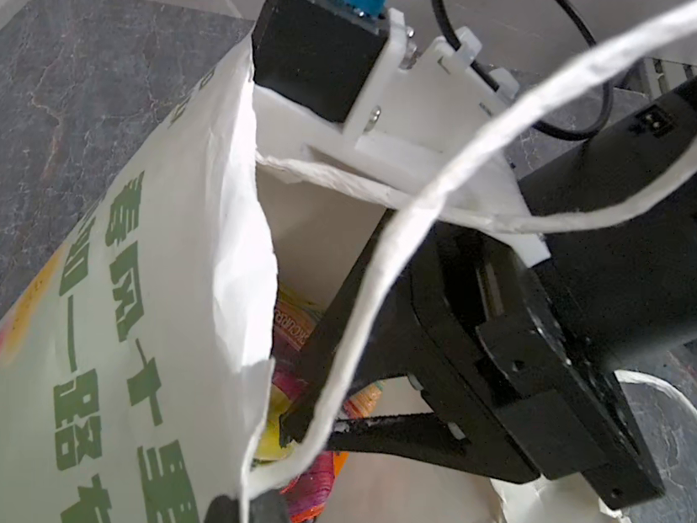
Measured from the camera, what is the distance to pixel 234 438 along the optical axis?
0.089 m

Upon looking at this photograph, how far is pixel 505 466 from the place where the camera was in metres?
0.181

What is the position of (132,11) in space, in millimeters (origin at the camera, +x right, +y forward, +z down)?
(-257, 619, -279)

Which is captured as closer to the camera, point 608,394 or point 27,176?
point 608,394

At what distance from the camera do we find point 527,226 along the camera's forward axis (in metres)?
0.150

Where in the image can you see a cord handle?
(577,73)

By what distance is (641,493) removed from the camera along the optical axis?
161mm

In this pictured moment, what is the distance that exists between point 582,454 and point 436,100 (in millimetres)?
90

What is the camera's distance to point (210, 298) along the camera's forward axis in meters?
0.097

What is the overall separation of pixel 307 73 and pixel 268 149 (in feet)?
0.070

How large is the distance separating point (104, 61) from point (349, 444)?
20.27 inches

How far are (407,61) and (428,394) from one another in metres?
0.088

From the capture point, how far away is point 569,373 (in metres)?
0.141

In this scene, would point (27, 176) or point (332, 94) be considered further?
point (27, 176)

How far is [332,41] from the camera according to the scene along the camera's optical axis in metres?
0.135

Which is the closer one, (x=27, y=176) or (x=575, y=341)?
(x=575, y=341)

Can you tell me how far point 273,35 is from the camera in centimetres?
13.4

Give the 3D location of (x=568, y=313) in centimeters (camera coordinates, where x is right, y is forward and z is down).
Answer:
(5.6, 16.4, 1.2)
